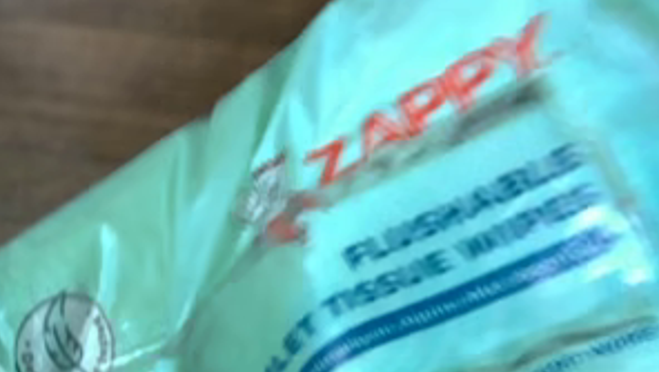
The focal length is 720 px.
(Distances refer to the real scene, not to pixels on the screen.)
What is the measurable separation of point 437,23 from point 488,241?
0.113 ft

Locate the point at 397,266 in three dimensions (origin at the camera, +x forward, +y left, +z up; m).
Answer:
(0.119, -0.011, -0.013)

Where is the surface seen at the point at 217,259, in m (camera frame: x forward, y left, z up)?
(0.120, 0.019, -0.012)

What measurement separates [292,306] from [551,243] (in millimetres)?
42

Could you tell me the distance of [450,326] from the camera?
123 mm

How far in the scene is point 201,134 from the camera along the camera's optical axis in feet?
0.40

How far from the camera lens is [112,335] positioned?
123mm

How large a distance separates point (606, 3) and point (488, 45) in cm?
1.7

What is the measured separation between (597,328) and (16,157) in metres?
0.10

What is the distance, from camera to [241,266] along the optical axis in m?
0.12

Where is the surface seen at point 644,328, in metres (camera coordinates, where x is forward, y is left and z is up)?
(0.126, -0.051, -0.024)

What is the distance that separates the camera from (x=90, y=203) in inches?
4.93

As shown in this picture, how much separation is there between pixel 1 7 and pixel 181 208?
4.6cm

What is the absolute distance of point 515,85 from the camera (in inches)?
4.50

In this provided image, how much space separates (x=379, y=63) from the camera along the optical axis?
0.380 ft

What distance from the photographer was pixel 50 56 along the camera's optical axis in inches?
4.78

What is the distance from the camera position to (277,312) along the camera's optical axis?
120mm

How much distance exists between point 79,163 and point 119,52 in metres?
0.02
